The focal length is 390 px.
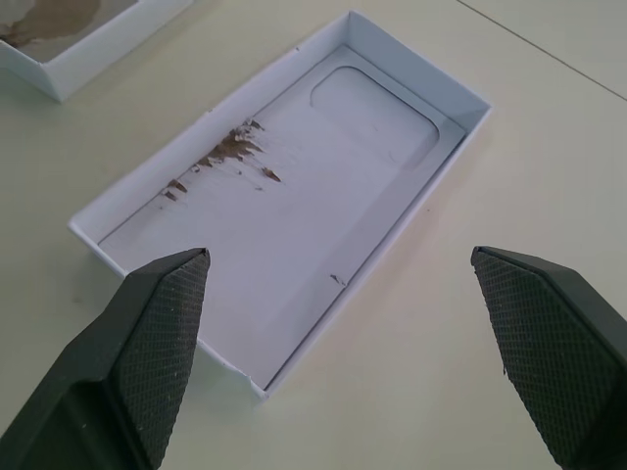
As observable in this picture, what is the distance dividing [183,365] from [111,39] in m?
0.205

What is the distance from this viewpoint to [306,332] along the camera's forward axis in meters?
0.183

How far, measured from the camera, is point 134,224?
0.632 ft

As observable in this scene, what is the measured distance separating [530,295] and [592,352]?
0.017 meters

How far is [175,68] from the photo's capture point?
9.45 inches

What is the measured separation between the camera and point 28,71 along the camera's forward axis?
0.652ft

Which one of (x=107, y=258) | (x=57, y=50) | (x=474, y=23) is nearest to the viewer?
(x=107, y=258)

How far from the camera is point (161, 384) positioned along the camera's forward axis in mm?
70

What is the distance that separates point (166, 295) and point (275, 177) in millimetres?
153

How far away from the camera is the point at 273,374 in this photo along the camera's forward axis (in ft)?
0.558

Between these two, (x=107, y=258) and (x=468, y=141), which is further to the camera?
(x=468, y=141)

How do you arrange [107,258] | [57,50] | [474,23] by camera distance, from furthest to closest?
[474,23], [57,50], [107,258]

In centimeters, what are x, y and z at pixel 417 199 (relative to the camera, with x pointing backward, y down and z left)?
(-23.1, -2.1, -6.5)

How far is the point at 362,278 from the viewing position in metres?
0.201

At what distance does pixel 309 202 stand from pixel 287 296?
0.188ft

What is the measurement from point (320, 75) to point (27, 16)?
0.571 feet

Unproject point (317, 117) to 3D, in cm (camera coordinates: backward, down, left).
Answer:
(-24.9, -7.5, -0.6)

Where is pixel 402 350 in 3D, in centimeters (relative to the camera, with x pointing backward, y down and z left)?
(-18.6, 5.6, -4.5)

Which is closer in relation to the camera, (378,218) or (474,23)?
(378,218)

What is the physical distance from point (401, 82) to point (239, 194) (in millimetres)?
141

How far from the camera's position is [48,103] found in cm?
21.1

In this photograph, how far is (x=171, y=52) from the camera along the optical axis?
0.244 m
